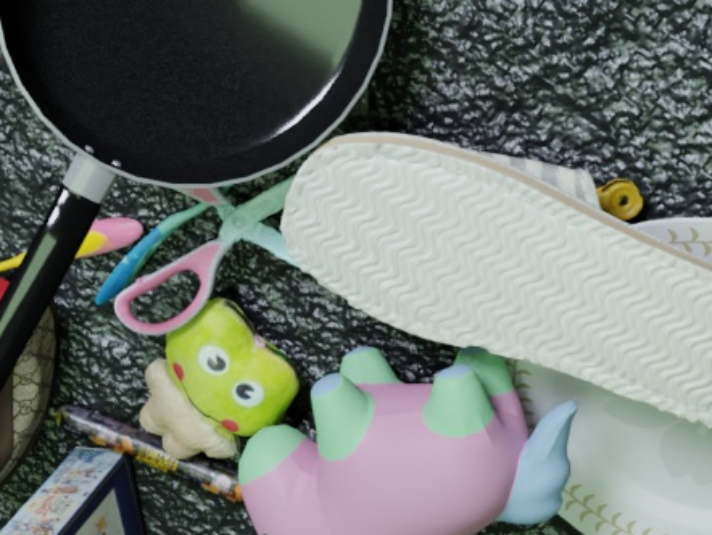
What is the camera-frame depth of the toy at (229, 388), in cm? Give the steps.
Edges: (166, 452), (277, 350)
Actual size across the line of sight ≈ 9.4 cm
Size in the image = √((277 - 166)² + (452 - 350)²) = 151 px
Focal length ≈ 1480 px
Depth = focal length × actual size / size in the image = 1480 × 9.4 / 151 = 92.1 cm
